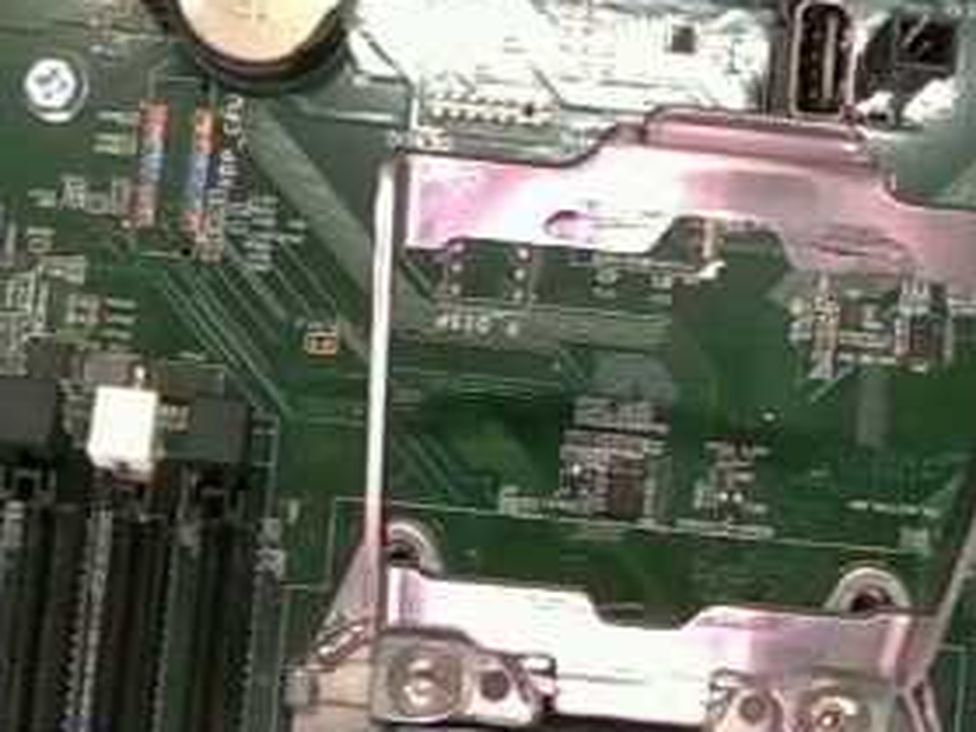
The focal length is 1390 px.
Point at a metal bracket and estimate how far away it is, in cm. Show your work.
Location: (470, 649)
Edges: (682, 722), (738, 118)
Apparent size = √((738 - 682)² + (722 - 118)²) = 607 px
Real size ≈ 6.9 cm
Depth = focal length · real size / apparent size = 1390 · 6.9 / 607 = 15.8 cm
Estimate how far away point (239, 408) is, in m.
0.15
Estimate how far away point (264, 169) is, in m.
0.17
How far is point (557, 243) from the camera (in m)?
0.16
